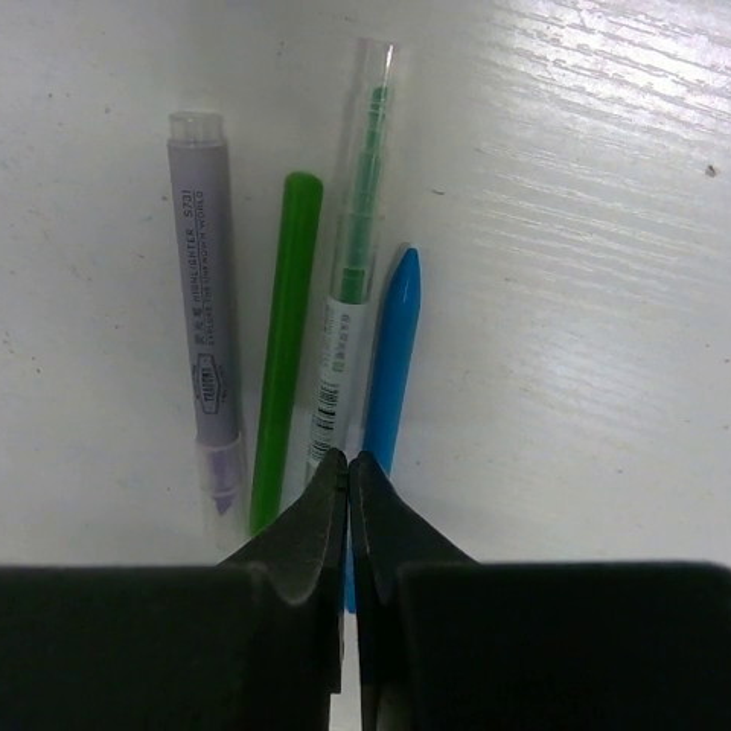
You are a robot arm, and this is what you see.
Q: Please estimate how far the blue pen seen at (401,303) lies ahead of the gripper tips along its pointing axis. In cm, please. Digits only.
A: 2.0
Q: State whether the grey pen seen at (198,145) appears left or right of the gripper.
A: left
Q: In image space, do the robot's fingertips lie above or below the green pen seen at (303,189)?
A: below
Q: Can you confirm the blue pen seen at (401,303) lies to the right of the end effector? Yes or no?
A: yes
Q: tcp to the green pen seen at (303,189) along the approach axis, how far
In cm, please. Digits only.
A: 3.3
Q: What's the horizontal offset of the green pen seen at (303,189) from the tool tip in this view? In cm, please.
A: left 0.9
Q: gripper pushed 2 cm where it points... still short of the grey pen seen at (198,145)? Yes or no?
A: yes
